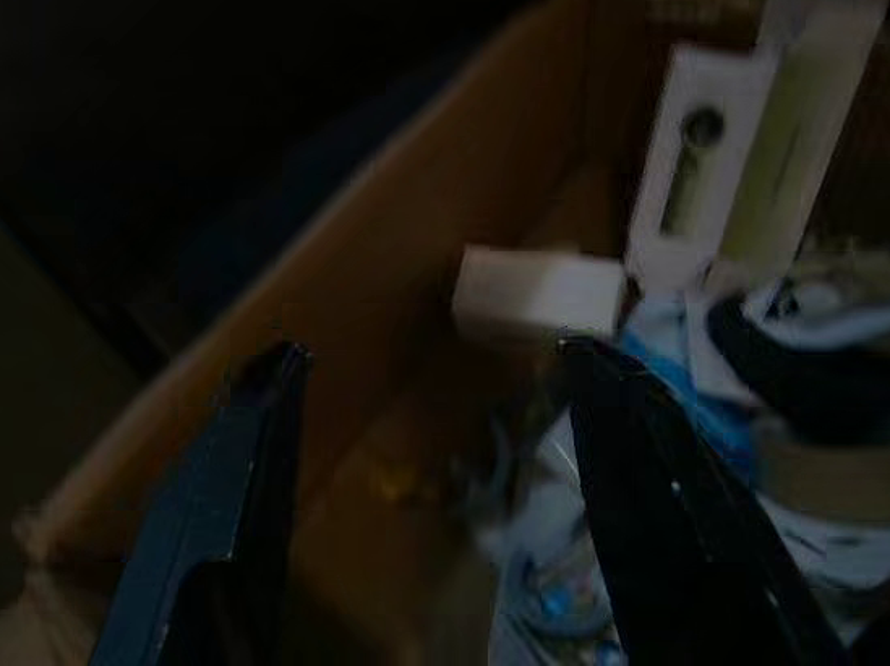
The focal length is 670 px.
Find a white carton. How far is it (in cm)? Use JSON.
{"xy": [540, 295], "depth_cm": 36.3}
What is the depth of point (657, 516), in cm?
7.7
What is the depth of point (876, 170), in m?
0.367
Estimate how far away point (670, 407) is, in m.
0.084
